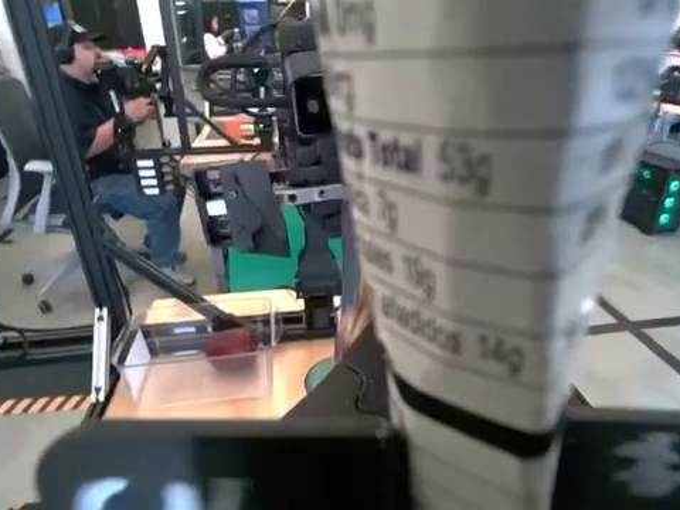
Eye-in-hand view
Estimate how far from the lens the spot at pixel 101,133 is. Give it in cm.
I'd estimate 187.2 cm.

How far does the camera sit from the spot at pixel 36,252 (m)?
Maybe 3.081 m.

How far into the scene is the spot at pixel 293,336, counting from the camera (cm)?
Estimated at 86.9 cm.

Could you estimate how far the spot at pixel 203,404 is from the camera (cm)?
Around 73.4 cm.

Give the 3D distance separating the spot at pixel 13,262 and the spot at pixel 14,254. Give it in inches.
They're about 5.3 in apart.

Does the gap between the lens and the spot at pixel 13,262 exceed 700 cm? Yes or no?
no

